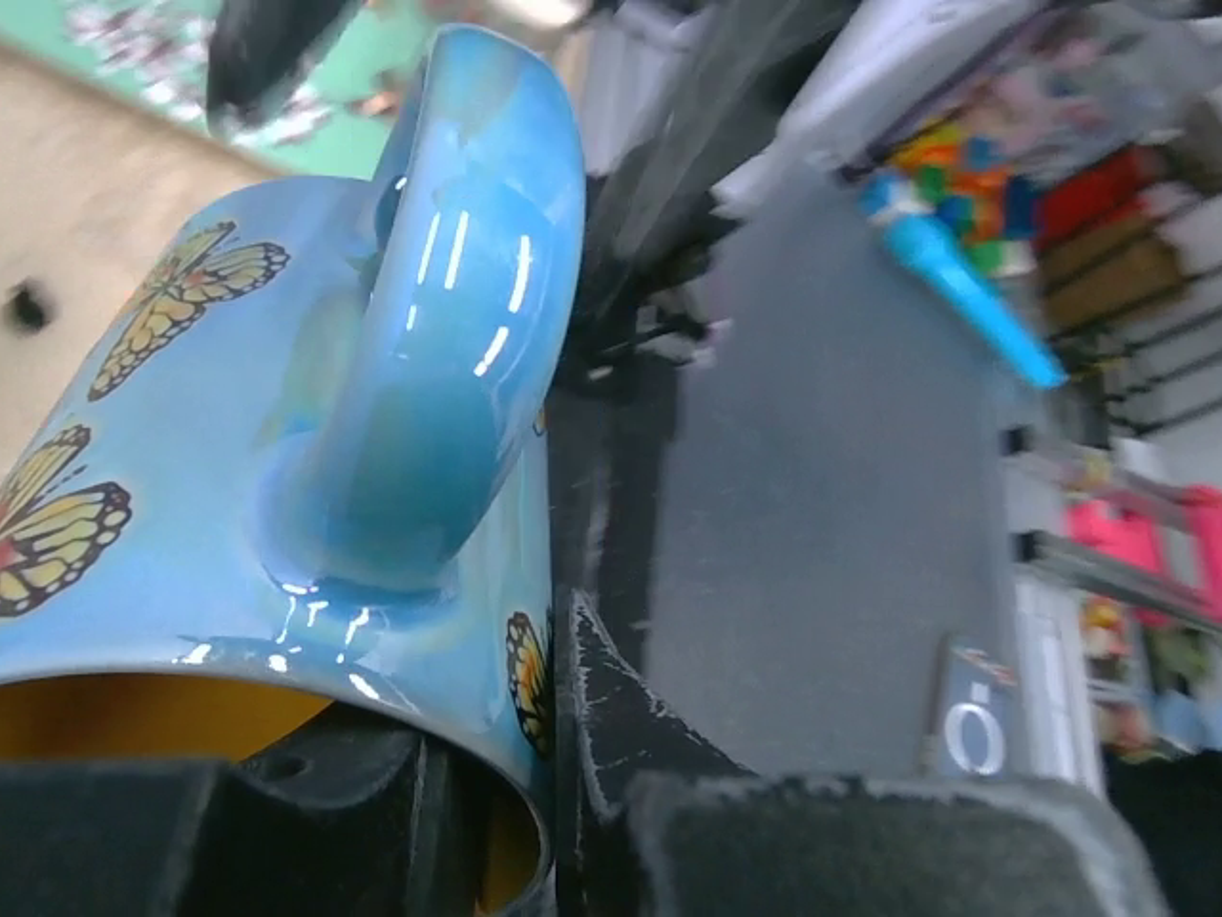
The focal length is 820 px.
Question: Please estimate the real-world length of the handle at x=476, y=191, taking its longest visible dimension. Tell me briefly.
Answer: Maybe 5.6 cm.

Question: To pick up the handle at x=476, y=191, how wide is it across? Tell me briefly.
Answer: Just about 1.7 cm.

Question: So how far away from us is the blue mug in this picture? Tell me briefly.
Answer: Close to 7.8 cm.

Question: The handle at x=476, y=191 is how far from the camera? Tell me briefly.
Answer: 6.8 cm, roughly.

